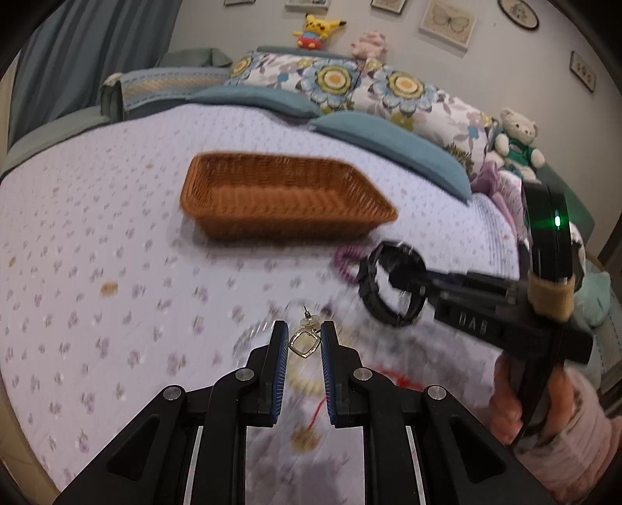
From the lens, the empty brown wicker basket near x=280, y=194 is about 382 mm away.
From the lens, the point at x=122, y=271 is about 202 mm away.
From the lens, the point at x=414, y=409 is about 61 mm away.
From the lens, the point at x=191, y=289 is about 217 mm away.
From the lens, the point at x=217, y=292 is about 225 mm away.
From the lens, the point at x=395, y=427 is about 51 mm away.
